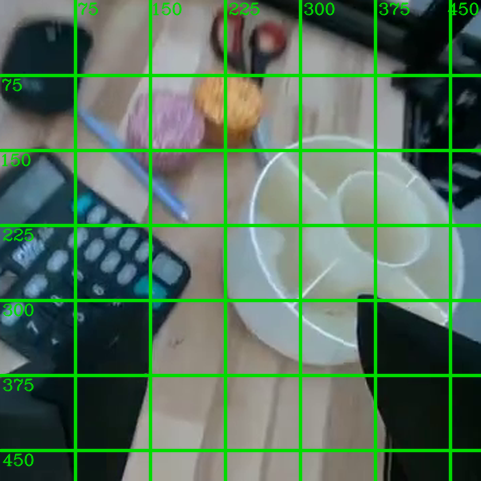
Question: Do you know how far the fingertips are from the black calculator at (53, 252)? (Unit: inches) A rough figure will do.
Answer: 9 inches

